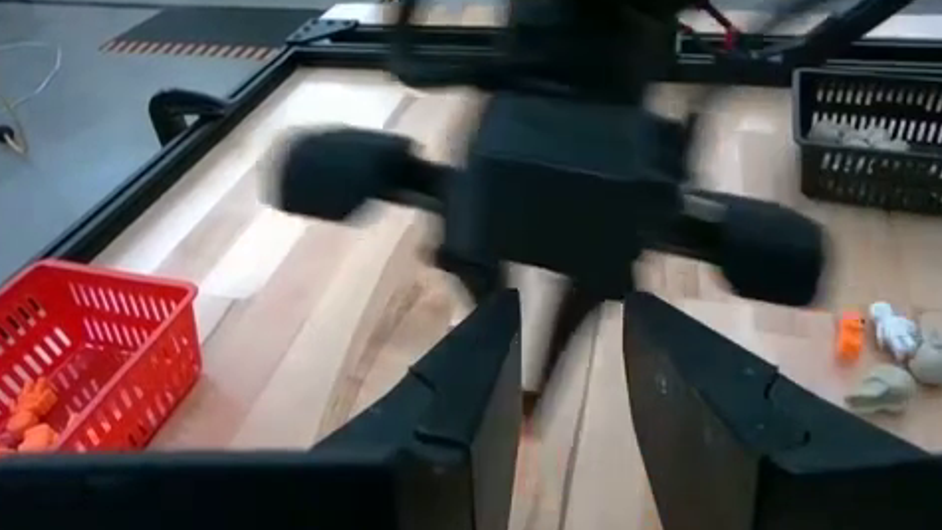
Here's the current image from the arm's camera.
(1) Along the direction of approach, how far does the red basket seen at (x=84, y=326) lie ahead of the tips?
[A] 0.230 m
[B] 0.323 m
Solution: A
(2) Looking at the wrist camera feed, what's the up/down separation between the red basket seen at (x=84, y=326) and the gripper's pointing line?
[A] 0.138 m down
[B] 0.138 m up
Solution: A
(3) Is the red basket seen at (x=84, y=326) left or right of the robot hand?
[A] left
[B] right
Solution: A
